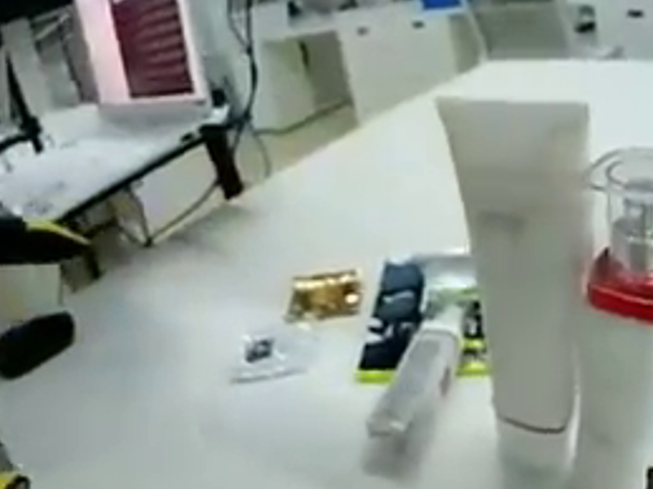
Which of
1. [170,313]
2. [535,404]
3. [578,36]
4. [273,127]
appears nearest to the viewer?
[535,404]

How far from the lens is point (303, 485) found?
0.285 m

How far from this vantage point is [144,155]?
55.5 cm

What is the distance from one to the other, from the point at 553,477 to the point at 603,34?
7.641 ft

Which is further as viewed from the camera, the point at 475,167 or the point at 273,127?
the point at 273,127

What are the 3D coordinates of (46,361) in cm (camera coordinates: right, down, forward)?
(-28.1, 11.7, 47.5)

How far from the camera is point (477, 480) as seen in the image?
0.838ft

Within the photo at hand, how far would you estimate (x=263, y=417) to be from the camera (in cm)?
34.3

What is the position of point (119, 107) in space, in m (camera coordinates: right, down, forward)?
(-0.317, -0.211, 0.759)

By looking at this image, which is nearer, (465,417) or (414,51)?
(465,417)

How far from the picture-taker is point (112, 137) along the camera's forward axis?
0.687 meters

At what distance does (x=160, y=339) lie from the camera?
0.463 meters

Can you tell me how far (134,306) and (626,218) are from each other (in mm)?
486

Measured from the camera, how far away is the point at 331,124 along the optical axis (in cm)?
376.2

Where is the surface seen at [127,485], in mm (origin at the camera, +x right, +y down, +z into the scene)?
(-132, 159, 311)

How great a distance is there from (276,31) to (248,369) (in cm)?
368.8

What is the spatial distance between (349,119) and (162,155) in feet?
11.011

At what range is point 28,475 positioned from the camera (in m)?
0.332

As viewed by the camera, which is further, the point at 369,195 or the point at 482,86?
the point at 482,86

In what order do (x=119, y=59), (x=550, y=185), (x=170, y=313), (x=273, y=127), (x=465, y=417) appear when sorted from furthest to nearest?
(x=273, y=127), (x=119, y=59), (x=170, y=313), (x=465, y=417), (x=550, y=185)

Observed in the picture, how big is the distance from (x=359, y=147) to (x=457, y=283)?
1.426 ft

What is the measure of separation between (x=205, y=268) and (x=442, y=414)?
341mm

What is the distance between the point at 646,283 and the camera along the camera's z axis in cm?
15.9
